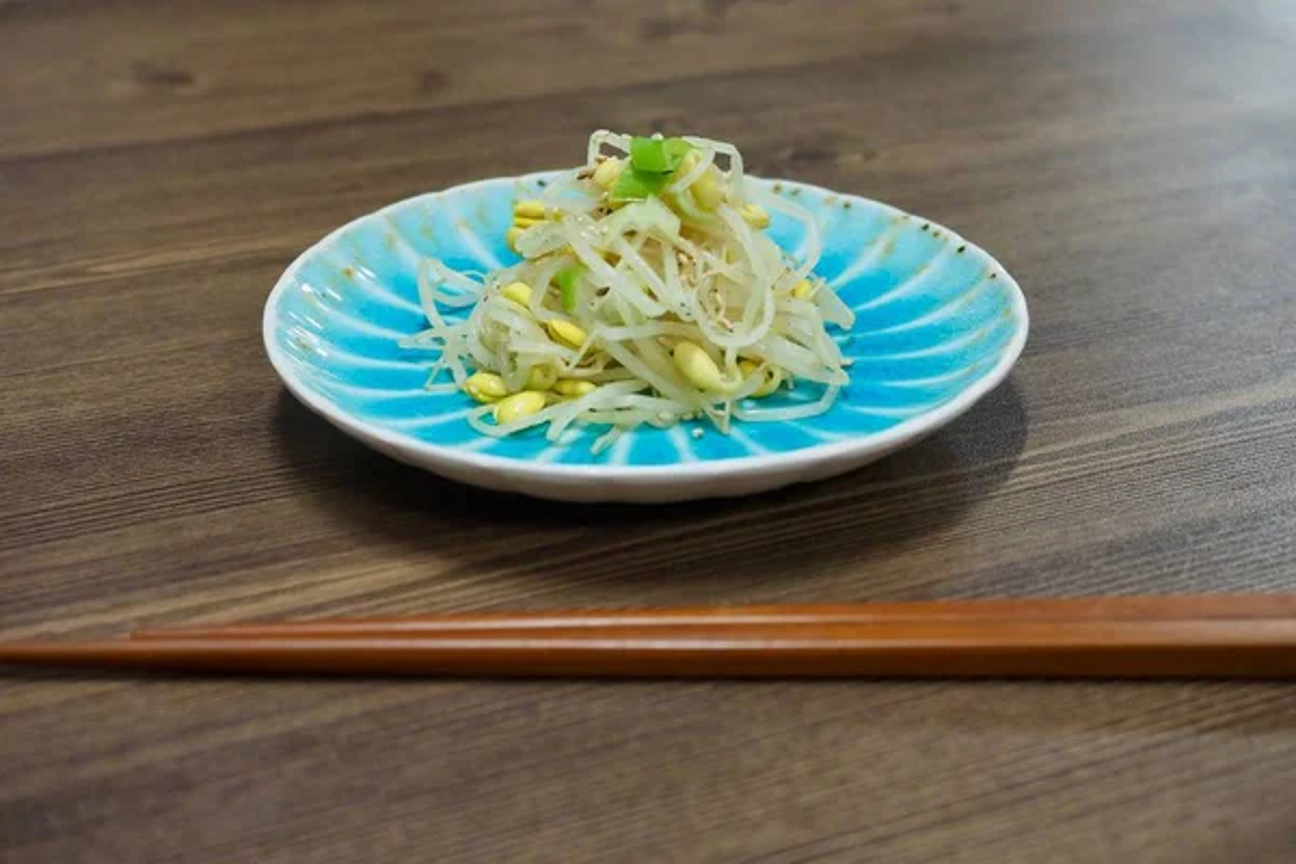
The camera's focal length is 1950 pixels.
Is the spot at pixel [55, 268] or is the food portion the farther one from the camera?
the spot at pixel [55, 268]
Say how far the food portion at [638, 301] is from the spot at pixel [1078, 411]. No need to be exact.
around 4 inches
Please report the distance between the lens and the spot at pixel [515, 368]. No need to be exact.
around 16 inches
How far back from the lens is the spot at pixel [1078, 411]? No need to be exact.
around 16 inches
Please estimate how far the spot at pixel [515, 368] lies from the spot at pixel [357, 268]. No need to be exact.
around 2 inches
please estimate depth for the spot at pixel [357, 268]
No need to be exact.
around 17 inches
